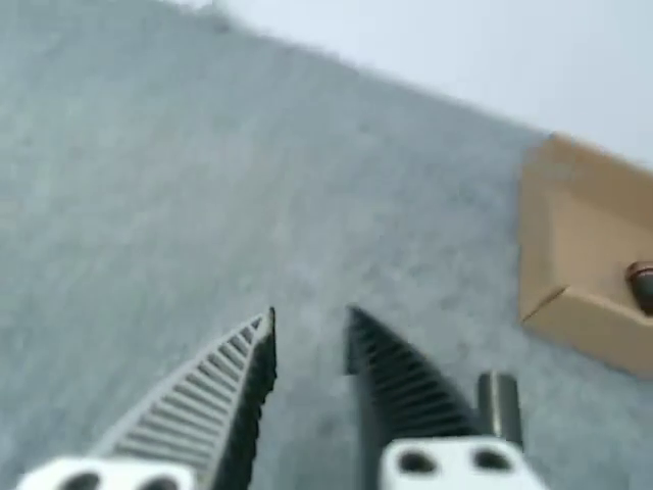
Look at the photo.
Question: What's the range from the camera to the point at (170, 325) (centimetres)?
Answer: 18.8

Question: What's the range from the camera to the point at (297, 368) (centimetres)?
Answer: 19.0

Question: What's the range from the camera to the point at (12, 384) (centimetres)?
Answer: 16.2

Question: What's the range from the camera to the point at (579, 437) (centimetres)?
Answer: 20.3

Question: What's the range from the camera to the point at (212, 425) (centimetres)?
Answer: 8.6

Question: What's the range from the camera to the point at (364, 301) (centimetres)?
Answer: 21.8

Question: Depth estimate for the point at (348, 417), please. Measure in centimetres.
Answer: 18.5

